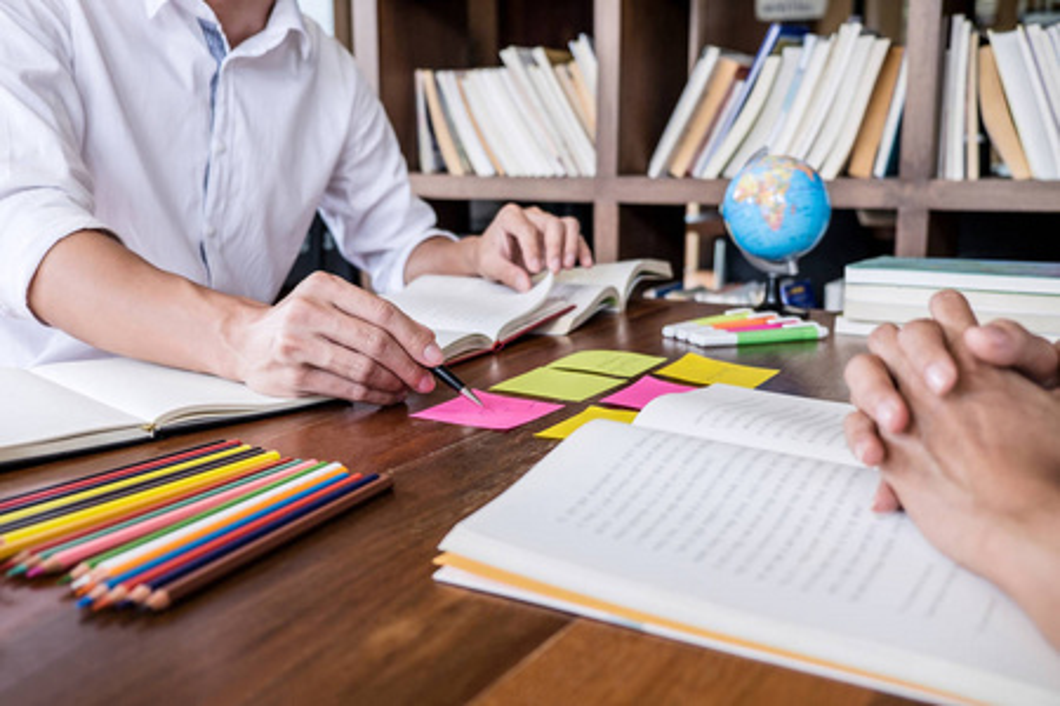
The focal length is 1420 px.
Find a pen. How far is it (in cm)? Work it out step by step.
Position in the image: (762, 335)
Edge pixels: (689, 342), (827, 330)
Span in pixels = √((827 - 689)² + (342 - 330)²) = 139 px
Actual span ≈ 11.9 cm
Depth = focal length × actual span / span in pixels = 1420 × 11.9 / 139 = 121.6 cm
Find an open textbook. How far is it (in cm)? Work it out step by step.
Position in the image: (517, 311)
Edge pixels: (413, 318), (667, 276)
Span in pixels = √((667 - 413)² + (318 - 276)²) = 257 px
Actual span ≈ 22.6 cm
Depth = focal length × actual span / span in pixels = 1420 × 22.6 / 257 = 124.9 cm
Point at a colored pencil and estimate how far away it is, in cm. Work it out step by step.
Position in the image: (163, 521)
Edge pixels: (29, 573), (312, 462)
Span in pixels = √((312 - 29)² + (573 - 462)²) = 304 px
Actual span ≈ 15.4 cm
Depth = focal length × actual span / span in pixels = 1420 × 15.4 / 304 = 71.9 cm
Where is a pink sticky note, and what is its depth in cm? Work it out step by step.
Position in the image: (488, 410)
Edge pixels: (413, 415), (561, 408)
Span in pixels = √((561 - 413)² + (415 - 408)²) = 148 px
Actual span ≈ 10.1 cm
Depth = focal length × actual span / span in pixels = 1420 × 10.1 / 148 = 96.9 cm
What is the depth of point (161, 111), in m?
1.272
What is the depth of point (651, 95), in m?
1.696
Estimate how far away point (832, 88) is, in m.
1.523
